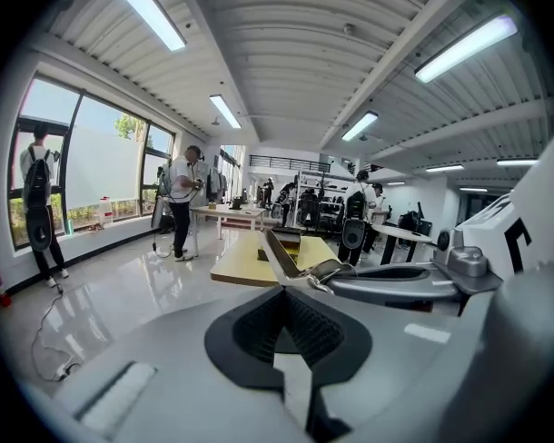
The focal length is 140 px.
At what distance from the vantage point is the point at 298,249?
185.3cm

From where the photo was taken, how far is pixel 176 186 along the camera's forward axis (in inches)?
155.16

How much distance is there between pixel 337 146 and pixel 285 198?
20.634ft

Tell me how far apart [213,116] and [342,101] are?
7369mm

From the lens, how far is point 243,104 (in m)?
5.27

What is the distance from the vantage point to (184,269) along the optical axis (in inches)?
161.85

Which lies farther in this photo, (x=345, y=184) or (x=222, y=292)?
(x=345, y=184)

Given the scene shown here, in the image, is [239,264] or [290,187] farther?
[290,187]

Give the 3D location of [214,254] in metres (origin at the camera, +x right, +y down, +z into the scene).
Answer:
(-2.636, 1.394, 5.462)

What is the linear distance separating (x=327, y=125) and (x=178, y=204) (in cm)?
883.1

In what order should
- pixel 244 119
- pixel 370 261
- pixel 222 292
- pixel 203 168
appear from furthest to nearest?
1. pixel 203 168
2. pixel 244 119
3. pixel 370 261
4. pixel 222 292

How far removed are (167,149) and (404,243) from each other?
18.68m

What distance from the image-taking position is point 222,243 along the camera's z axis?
6765 millimetres

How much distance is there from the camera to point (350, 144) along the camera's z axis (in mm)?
8998

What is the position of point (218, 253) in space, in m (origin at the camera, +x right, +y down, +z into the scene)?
(-2.542, 1.389, 5.627)

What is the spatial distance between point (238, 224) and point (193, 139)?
7.50m

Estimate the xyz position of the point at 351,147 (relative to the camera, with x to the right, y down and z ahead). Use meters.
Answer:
(5.922, -6.048, 9.434)

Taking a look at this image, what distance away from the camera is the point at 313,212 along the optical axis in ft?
27.66

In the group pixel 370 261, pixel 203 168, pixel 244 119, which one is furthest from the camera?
pixel 203 168

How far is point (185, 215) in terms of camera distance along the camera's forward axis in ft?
14.73

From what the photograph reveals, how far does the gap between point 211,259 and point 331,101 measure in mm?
8640

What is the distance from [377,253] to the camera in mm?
6824

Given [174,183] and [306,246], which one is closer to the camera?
[306,246]
